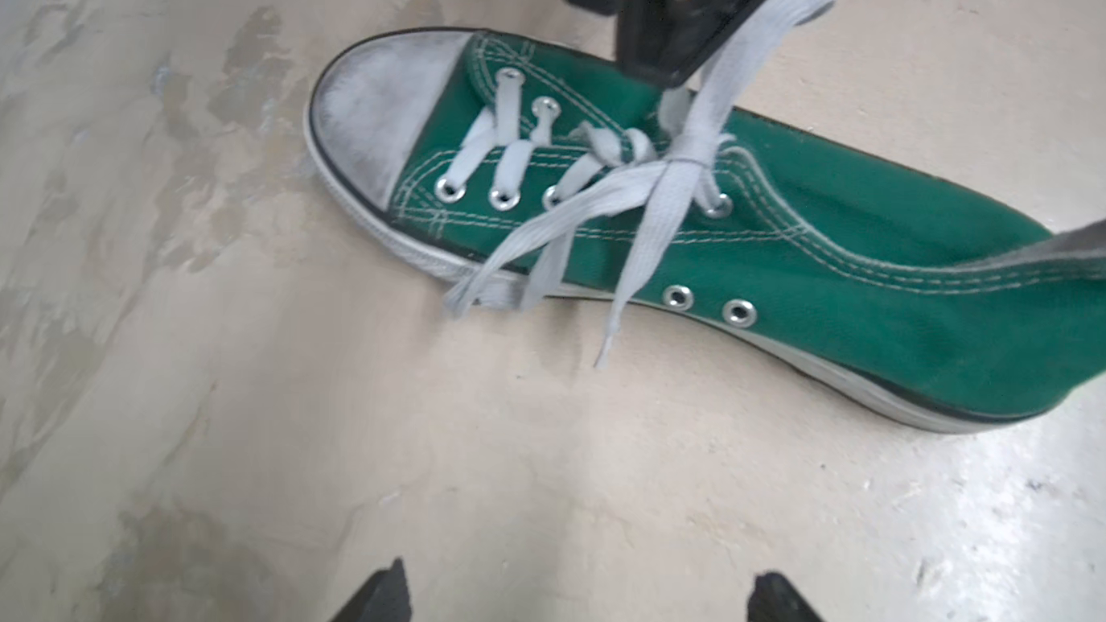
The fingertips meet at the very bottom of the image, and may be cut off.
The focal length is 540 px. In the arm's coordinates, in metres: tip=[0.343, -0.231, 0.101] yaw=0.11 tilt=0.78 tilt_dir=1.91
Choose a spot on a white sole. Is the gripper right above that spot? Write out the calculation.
White sole: pixel (864, 396)
Going straight down, the gripper lands at: (632, 538)
Gap right in the picture ≈ 0.072 m
Gap up in the picture ≈ 0.039 m
Picture right, in the arm's axes = (cos(yaw), sin(yaw)) = (cos(0.11), sin(0.11)) = (0.994, 0.110)
Picture up, in the arm's axes = (-sin(yaw), cos(yaw)) = (-0.110, 0.994)
Move = gap right * picture right + gap up * picture up = 0.072 * (0.994, 0.110) + 0.039 * (-0.110, 0.994) = (0.067, 0.047) m
Target = tip + move = (0.343, -0.231) + (0.067, 0.047) = (0.410, -0.184) m
Distance to move = sqrt(0.067^2 + 0.047^2) = 0.082 m
Lined up (within 0.02 m)? 0.082 >= 0.02, so no
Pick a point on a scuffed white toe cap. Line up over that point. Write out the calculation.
Scuffed white toe cap: pixel (372, 112)
Going straight down, the gripper lands at: (632, 538)
Gap right in the picture ≈ -0.080 m
Gap up in the picture ≈ 0.131 m
Picture right, in the arm's axes = (cos(yaw), sin(yaw)) = (cos(0.11), sin(0.11)) = (0.994, 0.110)
Picture up, in the arm's axes = (-sin(yaw), cos(yaw)) = (-0.110, 0.994)
Move = gap right * picture right + gap up * picture up = -0.080 * (0.994, 0.110) + 0.131 * (-0.110, 0.994) = (-0.094, 0.121) m
Target = tip + move = (0.343, -0.231) + (-0.094, 0.121) = (0.249, -0.110) m
Distance to move = sqrt((-0.094)^2 + 0.121^2) = 0.153 m
Lined up already (within 0.02 m)? 0.153 >= 0.02, so no
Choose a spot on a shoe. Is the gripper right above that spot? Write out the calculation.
Shoe: pixel (880, 279)
Going straight down, the gripper lands at: (632, 538)
Gap right in the picture ≈ 0.072 m
Gap up in the picture ≈ 0.066 m
Picture right, in the arm's axes = (cos(yaw), sin(yaw)) = (cos(0.11), sin(0.11)) = (0.994, 0.110)
Picture up, in the arm's axes = (-sin(yaw), cos(yaw)) = (-0.110, 0.994)
Move = gap right * picture right + gap up * picture up = 0.072 * (0.994, 0.110) + 0.066 * (-0.110, 0.994) = (0.064, 0.074) m
Target = tip + move = (0.343, -0.231) + (0.064, 0.074) = (0.407, -0.157) m
Distance to move = sqrt(0.064^2 + 0.074^2) = 0.098 m
Lined up (within 0.02 m)? 0.098 >= 0.02, so no
